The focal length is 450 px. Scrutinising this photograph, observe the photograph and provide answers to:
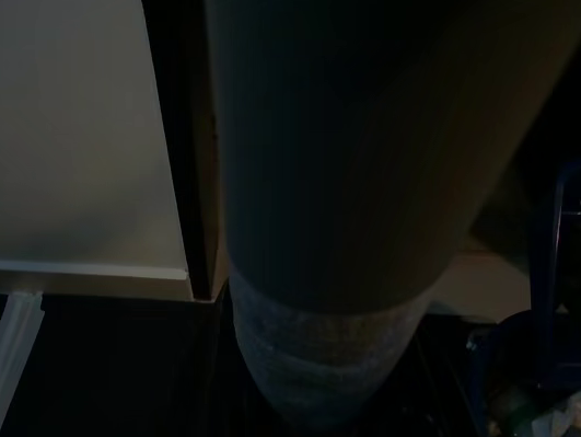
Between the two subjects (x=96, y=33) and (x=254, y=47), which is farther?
(x=96, y=33)

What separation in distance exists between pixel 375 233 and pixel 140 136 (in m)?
0.525

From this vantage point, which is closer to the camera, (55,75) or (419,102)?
(419,102)

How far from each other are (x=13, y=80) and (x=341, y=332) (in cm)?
54.1

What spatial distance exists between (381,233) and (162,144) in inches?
20.68

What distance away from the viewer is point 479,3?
5.4 centimetres

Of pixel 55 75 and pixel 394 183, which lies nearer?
pixel 394 183

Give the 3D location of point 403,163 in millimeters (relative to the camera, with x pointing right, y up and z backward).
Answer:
(16, 8, -63)

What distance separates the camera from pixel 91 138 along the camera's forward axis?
54.2 centimetres

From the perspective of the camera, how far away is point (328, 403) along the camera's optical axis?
6.5 centimetres

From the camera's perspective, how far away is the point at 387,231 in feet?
0.218

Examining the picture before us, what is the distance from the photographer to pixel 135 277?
0.798 m

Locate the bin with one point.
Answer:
[490,375]

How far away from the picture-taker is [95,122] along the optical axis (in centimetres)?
52.2

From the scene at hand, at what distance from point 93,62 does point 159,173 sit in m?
0.171

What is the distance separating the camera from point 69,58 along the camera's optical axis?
17.97 inches

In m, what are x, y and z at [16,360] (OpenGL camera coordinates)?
(-0.477, -0.248, -0.754)

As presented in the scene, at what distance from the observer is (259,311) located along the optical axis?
0.060m
